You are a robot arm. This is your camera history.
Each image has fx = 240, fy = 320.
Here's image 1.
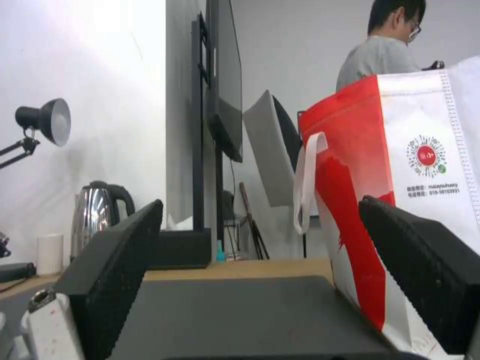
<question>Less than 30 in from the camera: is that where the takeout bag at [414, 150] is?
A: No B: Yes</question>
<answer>B: Yes</answer>
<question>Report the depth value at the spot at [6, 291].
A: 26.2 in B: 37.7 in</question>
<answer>A: 26.2 in</answer>
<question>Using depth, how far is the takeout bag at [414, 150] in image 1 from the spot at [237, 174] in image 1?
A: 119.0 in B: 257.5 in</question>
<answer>A: 119.0 in</answer>
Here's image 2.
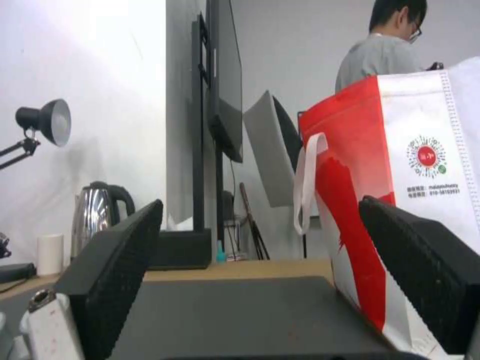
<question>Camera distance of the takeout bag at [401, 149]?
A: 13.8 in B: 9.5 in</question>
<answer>A: 13.8 in</answer>
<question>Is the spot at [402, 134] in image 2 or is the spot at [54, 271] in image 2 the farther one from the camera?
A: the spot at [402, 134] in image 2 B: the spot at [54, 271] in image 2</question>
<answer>B: the spot at [54, 271] in image 2</answer>
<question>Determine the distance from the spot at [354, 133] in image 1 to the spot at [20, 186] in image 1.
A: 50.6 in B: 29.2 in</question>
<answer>A: 50.6 in</answer>
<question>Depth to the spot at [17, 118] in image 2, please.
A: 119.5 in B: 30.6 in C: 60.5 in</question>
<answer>B: 30.6 in</answer>
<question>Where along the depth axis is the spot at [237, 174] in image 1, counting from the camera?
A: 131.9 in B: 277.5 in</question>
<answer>A: 131.9 in</answer>
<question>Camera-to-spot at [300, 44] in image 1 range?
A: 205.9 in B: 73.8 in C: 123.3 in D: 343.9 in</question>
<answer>C: 123.3 in</answer>
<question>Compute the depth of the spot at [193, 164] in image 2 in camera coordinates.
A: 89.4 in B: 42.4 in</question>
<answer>B: 42.4 in</answer>
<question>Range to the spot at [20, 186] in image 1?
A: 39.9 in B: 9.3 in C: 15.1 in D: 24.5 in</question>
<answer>A: 39.9 in</answer>
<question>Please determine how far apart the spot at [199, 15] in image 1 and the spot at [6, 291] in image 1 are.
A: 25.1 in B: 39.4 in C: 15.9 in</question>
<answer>B: 39.4 in</answer>
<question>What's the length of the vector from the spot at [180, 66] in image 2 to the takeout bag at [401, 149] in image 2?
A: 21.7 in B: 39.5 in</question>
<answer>B: 39.5 in</answer>
